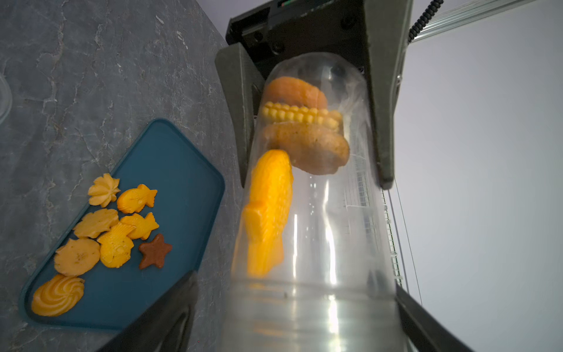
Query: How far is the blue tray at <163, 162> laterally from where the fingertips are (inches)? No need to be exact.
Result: left by 9
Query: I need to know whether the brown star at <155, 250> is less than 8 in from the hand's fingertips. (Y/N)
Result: N
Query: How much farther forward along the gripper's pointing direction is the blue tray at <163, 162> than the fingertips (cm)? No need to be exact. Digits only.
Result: 28
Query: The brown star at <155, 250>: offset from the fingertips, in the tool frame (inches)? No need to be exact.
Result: left by 8, down by 6, forward by 7
